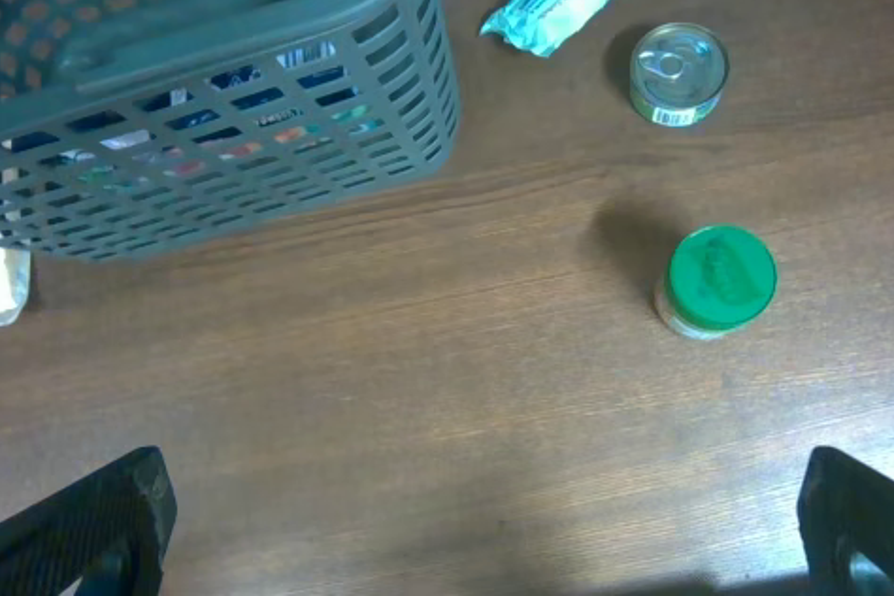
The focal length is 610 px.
[request] If I push the green-lidded jar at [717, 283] from its right side, will it move away from the centre or toward the centre of the photo?
(A) toward the centre
(B) away from the centre
[reply] A
[request] Which way does the green-lidded jar slide in the picture if it's pulled away from the teal packet at [555, 4], left or right?
(A) right
(B) left
[reply] A
[request] Trimming the picture strip by strip from its top, does the green-lidded jar survive longer than the teal packet at [555, 4]?
(A) no
(B) yes
[reply] B
